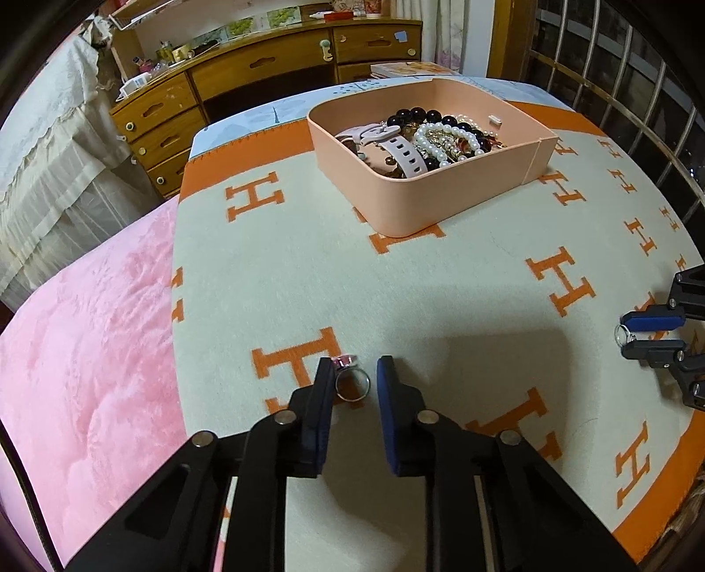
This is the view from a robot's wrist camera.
- Estimate depth: the spot at pixel (187, 115). Answer in centimetres. Leave out the unit.
= 67.2
- From the camera, how far is the spot at pixel (163, 202)? Answer in centimetres. Leave out the unit.
= 97.9
- i need the depth for the spot at pixel (465, 116)
Answer in centimetres. Leave out the unit.
= 21.8
- From where the camera stands, is the spot at pixel (155, 227) or the spot at pixel (560, 206) closer?
= spot at pixel (560, 206)
- What's the distance from my viewpoint to the spot at pixel (547, 301)? Answer in centimetres. Leave out the unit.
= 13.5
